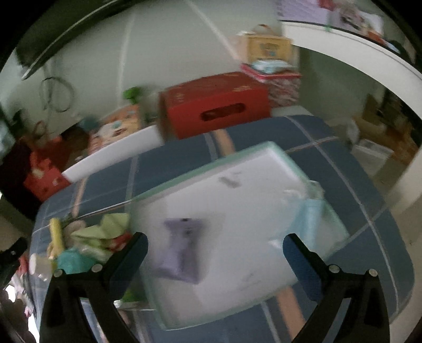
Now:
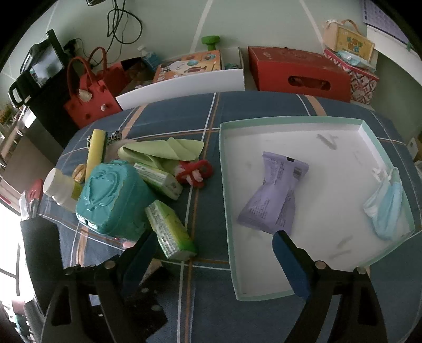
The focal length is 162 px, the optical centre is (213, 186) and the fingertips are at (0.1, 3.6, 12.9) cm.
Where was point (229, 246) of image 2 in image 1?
[150, 296]
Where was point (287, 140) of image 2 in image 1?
[189, 195]
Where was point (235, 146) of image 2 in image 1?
[148, 214]
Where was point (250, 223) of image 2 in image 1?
[166, 276]
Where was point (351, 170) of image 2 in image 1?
[255, 203]
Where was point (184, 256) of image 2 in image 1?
[130, 305]
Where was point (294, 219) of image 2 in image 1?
[198, 266]
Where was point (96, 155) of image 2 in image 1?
[58, 241]
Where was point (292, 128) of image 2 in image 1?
[193, 182]
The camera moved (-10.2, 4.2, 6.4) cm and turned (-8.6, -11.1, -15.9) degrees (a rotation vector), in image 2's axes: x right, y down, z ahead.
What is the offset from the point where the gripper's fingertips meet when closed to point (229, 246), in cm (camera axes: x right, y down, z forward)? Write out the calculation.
Same point in image 1: (150, 296)
Lens distortion: too large to triangulate
Depth by eye ≈ 15.0 cm
Right of the camera ≈ 1.5 cm
Down from the camera ≈ 5.9 cm
Offset = (right, down, depth) − fingertips = (1.5, 5.9, 15.0) − (0.1, 3.6, 12.9) = (1.4, 2.3, 2.1) cm
If I closed now, would that point be between the fingertips? no
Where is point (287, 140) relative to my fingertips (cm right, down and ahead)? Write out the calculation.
Same point in image 1: (189, 195)
Lens distortion: too large to triangulate
Depth by eye ≈ 23.5 cm
Right of the camera ≈ 11.9 cm
Down from the camera ≈ -7.4 cm
Offset = (right, down, depth) − fingertips = (11.9, -7.4, 23.5) − (0.1, 3.6, 12.9) = (11.8, -11.0, 10.6) cm
If I closed now, would that point be between the fingertips? no
